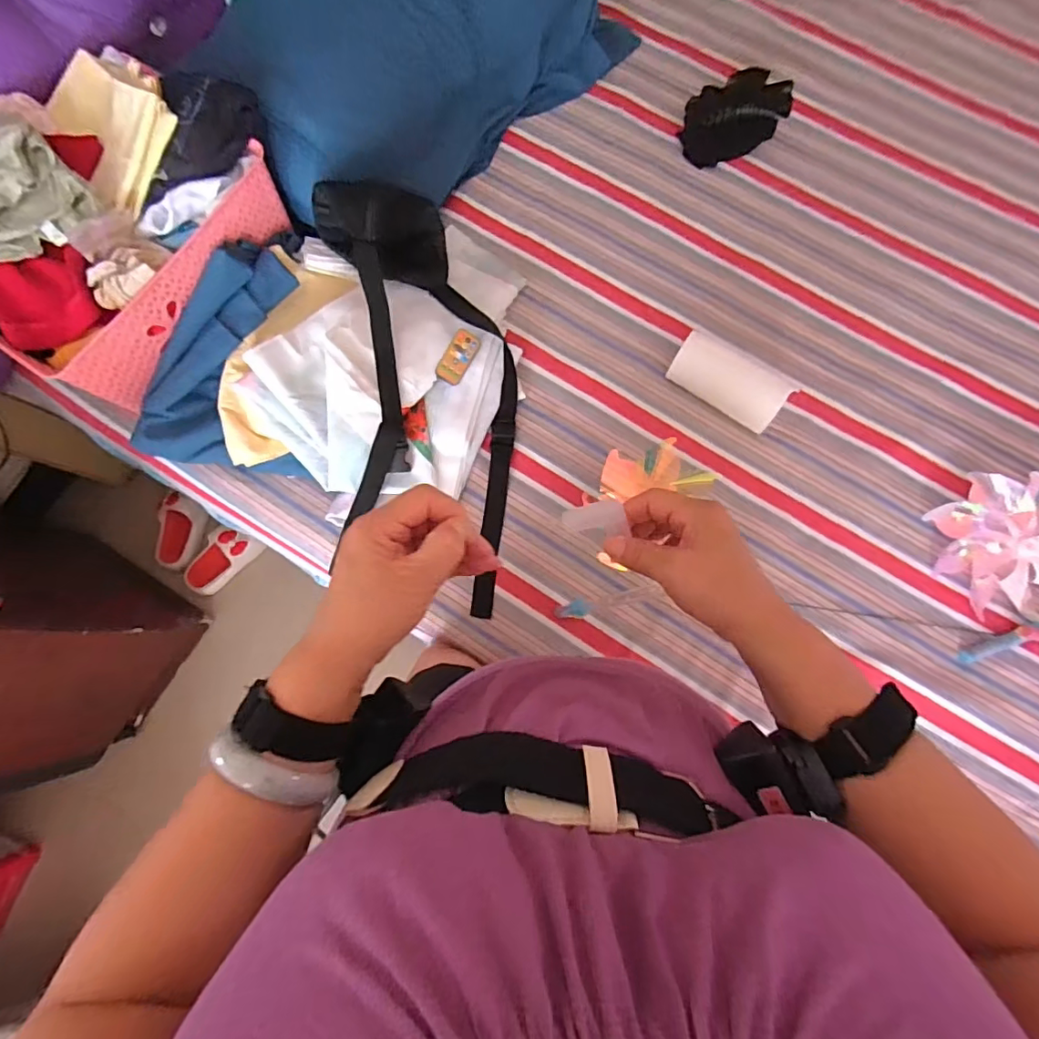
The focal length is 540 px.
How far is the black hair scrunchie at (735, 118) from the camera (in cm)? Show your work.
Endpoints: (679, 142), (794, 87)
Physical size ≈ 21.5 cm
Size in pixels = sqrt((794 - 679)^2 + (142 - 87)^2) = 127 px
Distance = focal length * physical size / size in pixels = 540 * 21.5 / 127 = 91.4 cm
